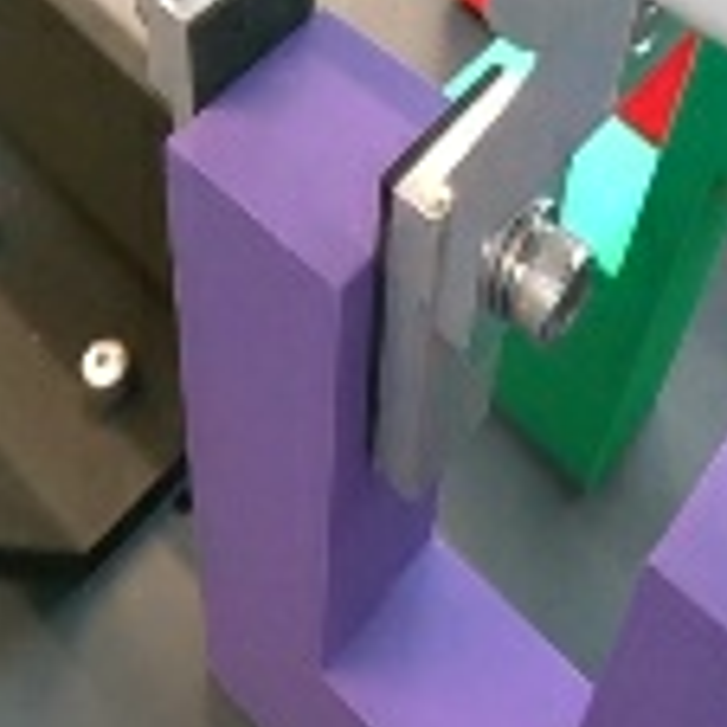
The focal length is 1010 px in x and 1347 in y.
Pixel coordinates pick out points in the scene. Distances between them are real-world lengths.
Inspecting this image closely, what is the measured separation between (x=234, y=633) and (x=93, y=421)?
0.053 meters

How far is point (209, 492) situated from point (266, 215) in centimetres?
5.6

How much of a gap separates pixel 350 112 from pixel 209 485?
0.058 meters

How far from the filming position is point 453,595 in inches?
7.53

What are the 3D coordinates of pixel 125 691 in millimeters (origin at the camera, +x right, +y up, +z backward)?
(-48, -49, -195)

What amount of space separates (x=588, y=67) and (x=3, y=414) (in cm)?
14.8

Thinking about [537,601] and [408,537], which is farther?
[537,601]

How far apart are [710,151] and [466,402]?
61mm

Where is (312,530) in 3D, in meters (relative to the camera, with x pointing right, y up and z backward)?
(-0.008, -0.020, -0.155)

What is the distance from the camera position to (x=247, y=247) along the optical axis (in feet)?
0.440

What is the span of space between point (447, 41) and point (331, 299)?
19.5 cm

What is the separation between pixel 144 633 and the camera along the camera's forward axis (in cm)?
20.2

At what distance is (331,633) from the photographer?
0.565 ft

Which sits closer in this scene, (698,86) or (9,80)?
(698,86)

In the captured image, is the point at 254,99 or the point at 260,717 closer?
the point at 254,99

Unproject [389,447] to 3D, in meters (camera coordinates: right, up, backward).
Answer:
(0.004, -0.009, -0.148)

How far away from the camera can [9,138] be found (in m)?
0.259

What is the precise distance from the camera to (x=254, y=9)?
144mm

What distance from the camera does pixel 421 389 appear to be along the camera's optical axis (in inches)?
5.37

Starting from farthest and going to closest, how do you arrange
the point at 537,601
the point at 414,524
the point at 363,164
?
the point at 537,601, the point at 414,524, the point at 363,164

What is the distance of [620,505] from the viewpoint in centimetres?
23.3

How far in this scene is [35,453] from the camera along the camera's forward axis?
213 millimetres

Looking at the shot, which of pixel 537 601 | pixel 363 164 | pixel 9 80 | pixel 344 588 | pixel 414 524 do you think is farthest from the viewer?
pixel 9 80
